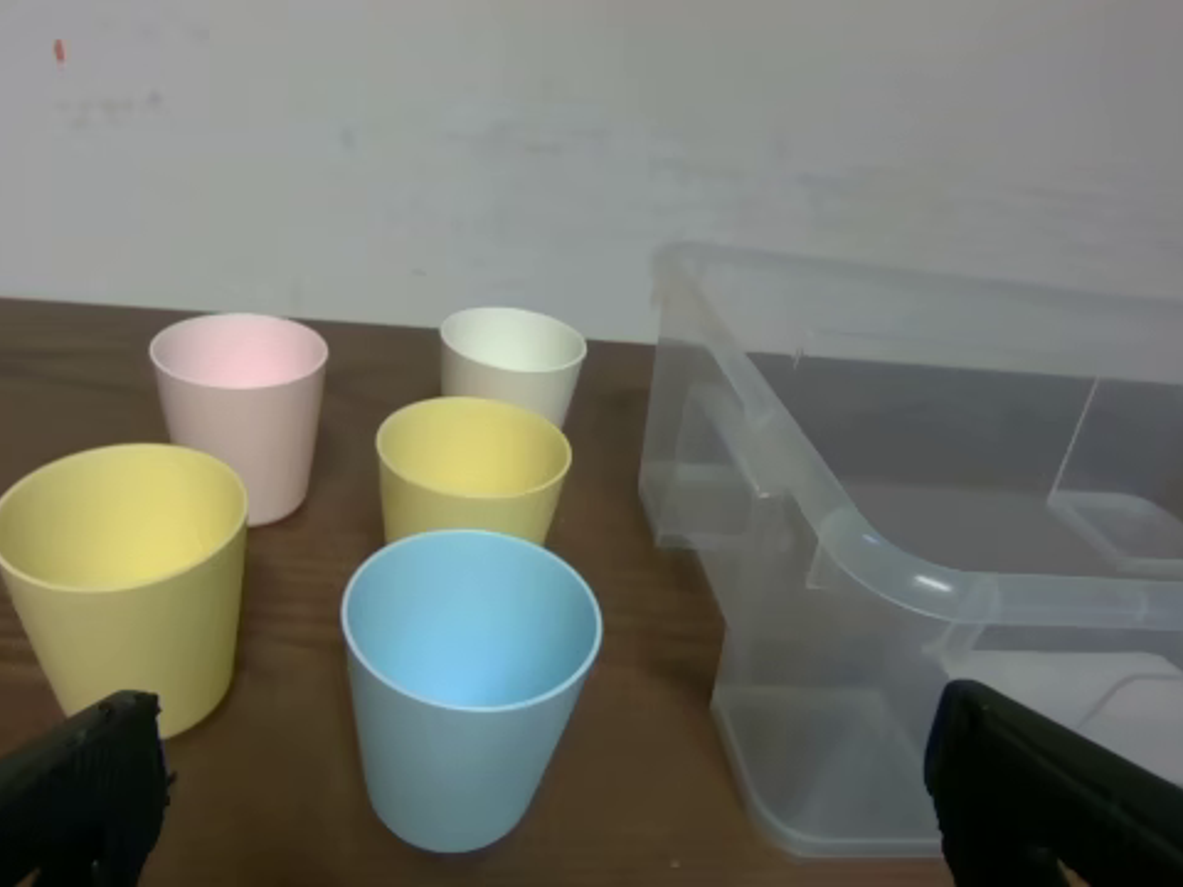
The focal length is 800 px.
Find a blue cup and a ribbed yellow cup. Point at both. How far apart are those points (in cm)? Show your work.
Blue cup: at (471, 614), depth ≈ 27.6 cm
Ribbed yellow cup: at (117, 528), depth ≈ 29.1 cm
Difference in the image plane ≈ 13.4 cm
Depth difference = 29.1 - 27.6 = 1.5 cm
Distance = sqrt(difference in the image plane^2 + depth difference^2) = sqrt(13.4^2 + 1.5^2) = 13.5 cm
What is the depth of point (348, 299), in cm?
59.0
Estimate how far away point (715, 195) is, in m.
0.581
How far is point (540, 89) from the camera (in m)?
0.530
